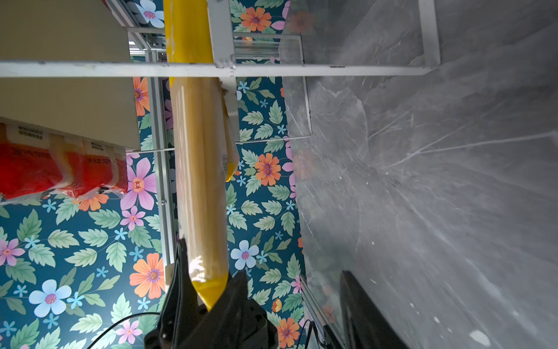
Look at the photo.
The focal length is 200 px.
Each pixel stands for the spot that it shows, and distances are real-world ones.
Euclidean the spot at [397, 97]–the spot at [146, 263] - 0.73 m
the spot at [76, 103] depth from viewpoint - 0.22 m
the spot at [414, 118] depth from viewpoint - 0.18 m
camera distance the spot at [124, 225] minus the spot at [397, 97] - 0.37 m
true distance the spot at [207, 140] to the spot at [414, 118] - 0.17 m
